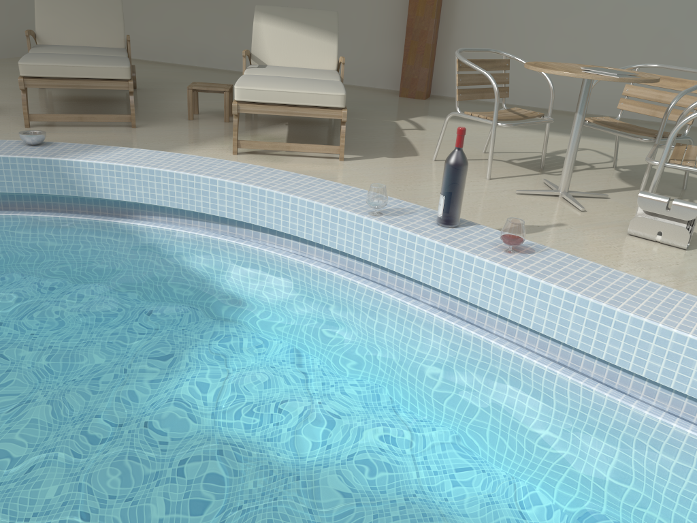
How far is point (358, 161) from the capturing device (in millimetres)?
3980

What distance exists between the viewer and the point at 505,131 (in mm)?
5344

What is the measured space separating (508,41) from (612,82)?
1166 mm

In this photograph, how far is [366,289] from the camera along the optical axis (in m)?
2.82

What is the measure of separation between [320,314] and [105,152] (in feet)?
5.64

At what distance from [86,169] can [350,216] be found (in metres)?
1.52

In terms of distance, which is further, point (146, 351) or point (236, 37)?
point (236, 37)

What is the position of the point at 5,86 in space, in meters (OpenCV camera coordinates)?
(-3.13, -1.59, 5.50)

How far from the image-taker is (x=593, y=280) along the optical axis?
7.46ft

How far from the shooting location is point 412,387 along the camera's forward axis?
7.01 feet

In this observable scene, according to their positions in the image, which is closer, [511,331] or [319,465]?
[319,465]

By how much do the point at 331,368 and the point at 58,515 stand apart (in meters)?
0.99

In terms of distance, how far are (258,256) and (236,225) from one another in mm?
315

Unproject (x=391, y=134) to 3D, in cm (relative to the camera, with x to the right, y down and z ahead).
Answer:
(34, -102, 484)

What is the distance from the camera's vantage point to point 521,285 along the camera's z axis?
2299 mm

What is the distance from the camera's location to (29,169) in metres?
3.24

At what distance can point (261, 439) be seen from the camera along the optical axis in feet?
6.00

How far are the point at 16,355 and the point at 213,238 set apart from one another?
4.24 ft

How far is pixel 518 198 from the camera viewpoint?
3.46 meters

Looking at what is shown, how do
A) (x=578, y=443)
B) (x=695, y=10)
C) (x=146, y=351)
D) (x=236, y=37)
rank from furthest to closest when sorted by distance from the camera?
(x=236, y=37) > (x=695, y=10) > (x=146, y=351) > (x=578, y=443)

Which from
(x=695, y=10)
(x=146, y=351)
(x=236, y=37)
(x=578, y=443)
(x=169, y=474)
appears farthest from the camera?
(x=236, y=37)

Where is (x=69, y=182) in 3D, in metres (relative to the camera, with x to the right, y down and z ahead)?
(-1.52, -0.43, 3.28)

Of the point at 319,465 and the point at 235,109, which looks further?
the point at 235,109
